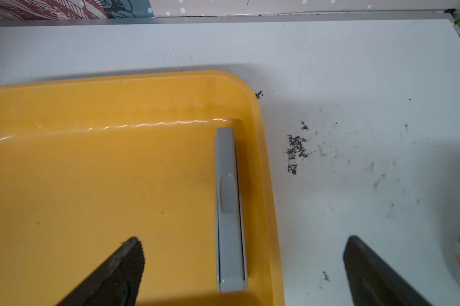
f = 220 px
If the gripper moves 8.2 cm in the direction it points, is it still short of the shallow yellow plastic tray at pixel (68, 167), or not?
yes
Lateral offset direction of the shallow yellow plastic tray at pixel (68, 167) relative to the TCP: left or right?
left
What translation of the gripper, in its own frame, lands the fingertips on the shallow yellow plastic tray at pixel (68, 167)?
20.8 cm to the left / 7.3 cm down / 14.6 cm forward
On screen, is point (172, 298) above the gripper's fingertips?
no
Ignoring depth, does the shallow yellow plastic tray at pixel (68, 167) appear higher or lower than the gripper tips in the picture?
higher
